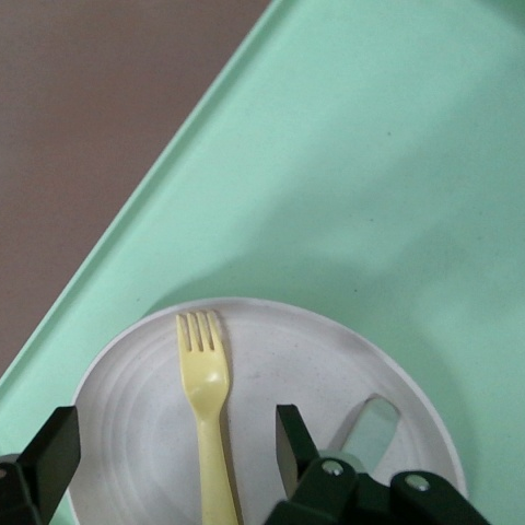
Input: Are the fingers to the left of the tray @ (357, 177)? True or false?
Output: True
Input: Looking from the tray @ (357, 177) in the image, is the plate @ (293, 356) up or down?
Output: down
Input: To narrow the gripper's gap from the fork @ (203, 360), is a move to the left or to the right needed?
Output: right
